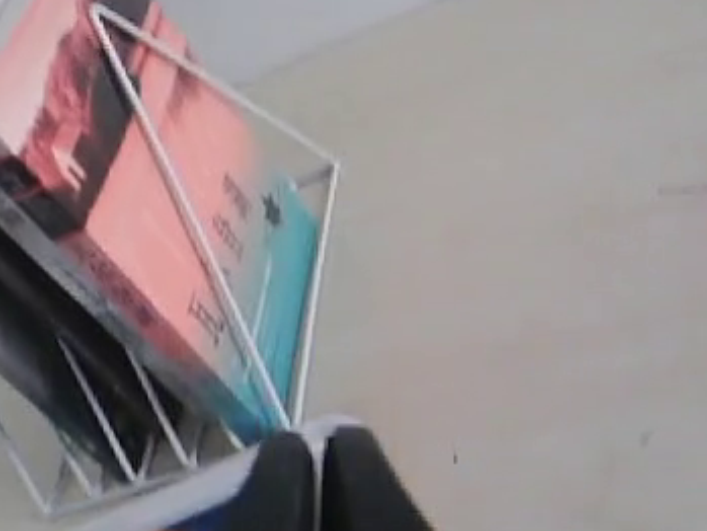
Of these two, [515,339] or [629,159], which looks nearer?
[515,339]

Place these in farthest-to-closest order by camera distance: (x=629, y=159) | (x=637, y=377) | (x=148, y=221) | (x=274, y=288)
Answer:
(x=274, y=288) > (x=629, y=159) > (x=148, y=221) > (x=637, y=377)

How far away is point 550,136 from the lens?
0.507 m

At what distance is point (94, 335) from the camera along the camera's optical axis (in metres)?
0.468

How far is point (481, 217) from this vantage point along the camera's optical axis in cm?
49.6

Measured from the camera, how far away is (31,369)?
46.2 cm

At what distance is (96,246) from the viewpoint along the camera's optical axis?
38.5 centimetres

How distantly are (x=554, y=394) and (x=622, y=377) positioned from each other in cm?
2.8

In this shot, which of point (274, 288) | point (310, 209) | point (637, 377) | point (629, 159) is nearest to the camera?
point (637, 377)

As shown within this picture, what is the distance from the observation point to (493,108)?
0.550 meters

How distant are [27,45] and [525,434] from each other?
9.58 inches

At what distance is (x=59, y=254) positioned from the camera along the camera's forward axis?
1.262 feet

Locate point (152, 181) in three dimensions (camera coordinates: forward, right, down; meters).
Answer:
(0.429, -0.087, -0.036)

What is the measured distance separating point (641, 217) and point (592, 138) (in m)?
0.067

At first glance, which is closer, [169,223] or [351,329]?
[169,223]

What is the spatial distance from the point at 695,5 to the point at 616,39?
4.1 centimetres

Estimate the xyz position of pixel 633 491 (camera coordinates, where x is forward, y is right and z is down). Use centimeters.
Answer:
(35.3, 9.6, 7.8)

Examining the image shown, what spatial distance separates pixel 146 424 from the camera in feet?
1.660

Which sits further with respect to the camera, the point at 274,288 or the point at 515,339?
the point at 274,288

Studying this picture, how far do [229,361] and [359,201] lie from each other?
0.153m

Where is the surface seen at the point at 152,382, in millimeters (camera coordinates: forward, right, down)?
(501, -101, 59)

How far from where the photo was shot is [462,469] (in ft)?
1.310
